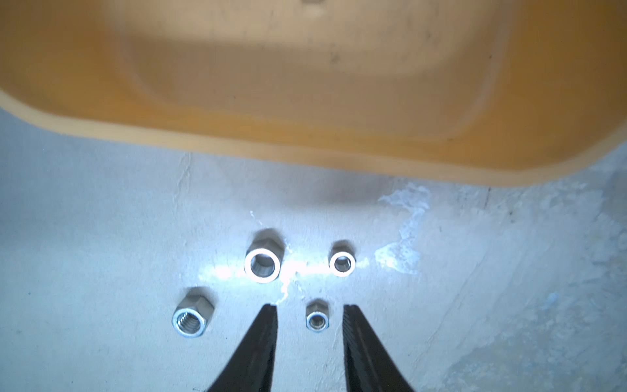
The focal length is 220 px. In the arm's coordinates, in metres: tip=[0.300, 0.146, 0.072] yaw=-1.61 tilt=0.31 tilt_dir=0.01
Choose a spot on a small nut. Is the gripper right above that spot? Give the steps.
Small nut: at (316, 315)
Where the gripper would land: (312, 256)
Offset right in the picture ≈ 0.003 m
Offset up in the picture ≈ -0.042 m
Picture right, in the arm's axes = (cos(yaw), sin(yaw)) = (cos(-1.61), sin(-1.61)) = (-0.039, -0.999)
Picture up, in the arm's axes = (-sin(yaw), cos(yaw)) = (0.999, -0.039)
Move = offset right · picture right + offset up · picture up = 0.003 · (-0.039, -0.999) + (-0.042) · (0.999, -0.039) = (-0.042, -0.001) m
Goal = tip + move = (0.300, 0.146) + (-0.042, -0.001) = (0.258, 0.145) m
Length of the move = √((-0.042)² + (-0.001)²) = 0.042 m
Lined up (within 0.02 m)? 0.042 ≥ 0.02, so no
